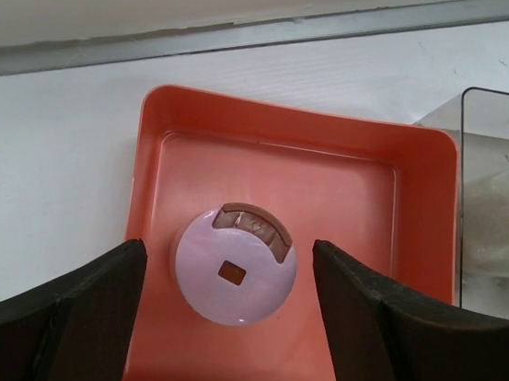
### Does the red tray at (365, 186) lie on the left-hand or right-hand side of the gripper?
Right

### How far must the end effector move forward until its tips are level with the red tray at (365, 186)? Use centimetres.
9.2 cm

